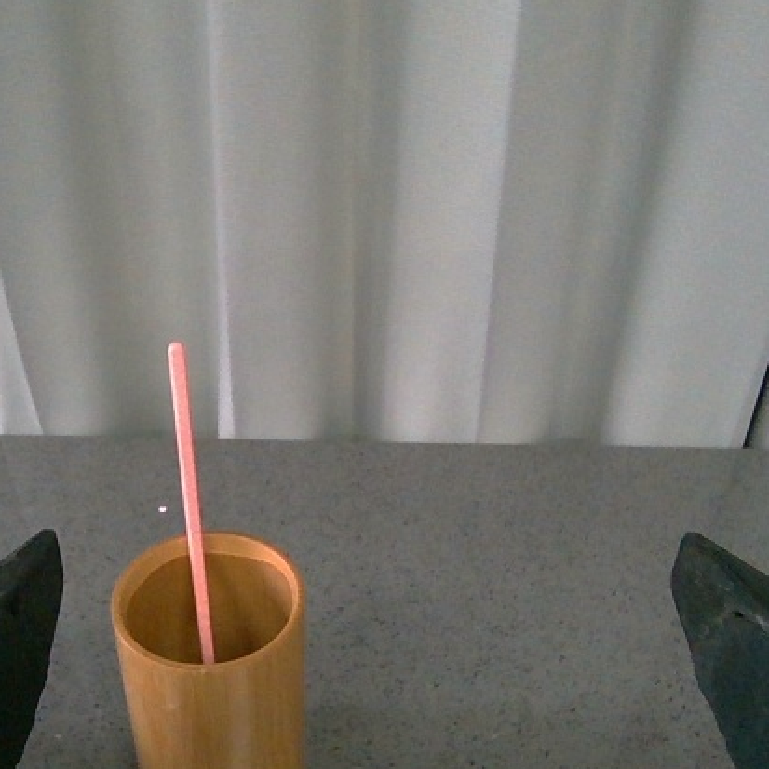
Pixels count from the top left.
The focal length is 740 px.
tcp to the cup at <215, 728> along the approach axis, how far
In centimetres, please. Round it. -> 11
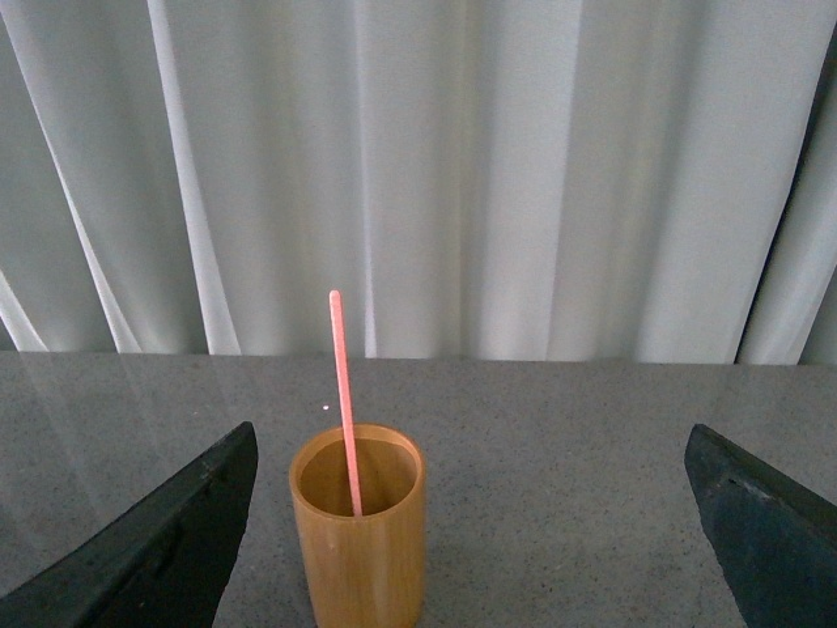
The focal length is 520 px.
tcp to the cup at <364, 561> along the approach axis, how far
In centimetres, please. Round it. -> 11
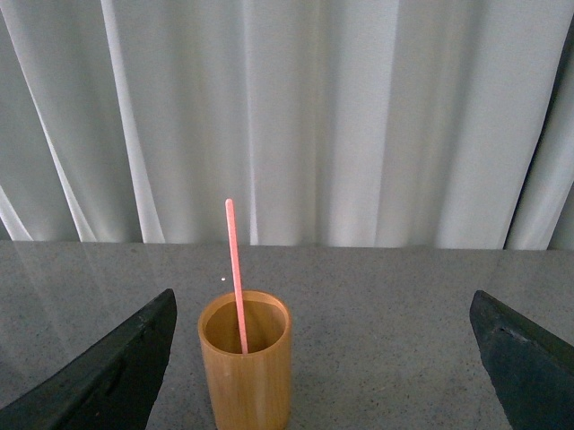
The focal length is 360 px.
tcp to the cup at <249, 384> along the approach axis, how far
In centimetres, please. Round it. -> 11
